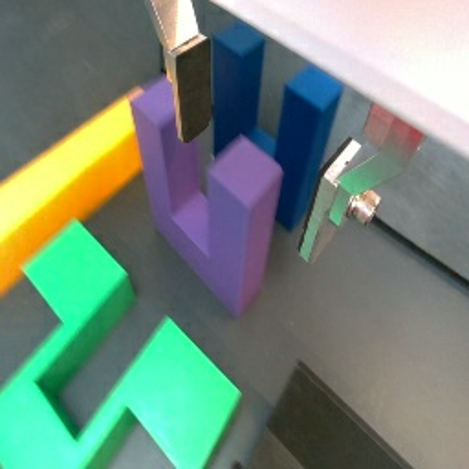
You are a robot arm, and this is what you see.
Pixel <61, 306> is 3 centimeters above the table.
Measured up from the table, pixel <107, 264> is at 3 centimeters.
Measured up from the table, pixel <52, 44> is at 6 centimeters.
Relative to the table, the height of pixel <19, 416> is 3 centimeters.
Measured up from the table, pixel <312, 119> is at 9 centimeters.
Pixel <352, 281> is 0 centimeters above the table.
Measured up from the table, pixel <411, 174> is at 4 centimeters.
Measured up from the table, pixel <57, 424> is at 3 centimeters.
